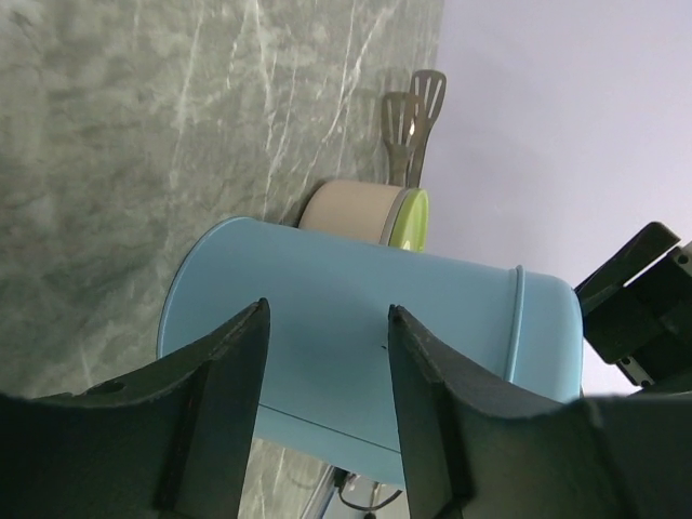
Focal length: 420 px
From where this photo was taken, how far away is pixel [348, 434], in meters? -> 0.155
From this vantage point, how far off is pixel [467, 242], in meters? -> 0.779
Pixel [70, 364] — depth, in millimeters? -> 140
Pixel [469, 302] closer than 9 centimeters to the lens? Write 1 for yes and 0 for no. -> 0
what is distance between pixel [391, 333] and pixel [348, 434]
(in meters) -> 0.048
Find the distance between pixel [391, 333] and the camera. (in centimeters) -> 13.5
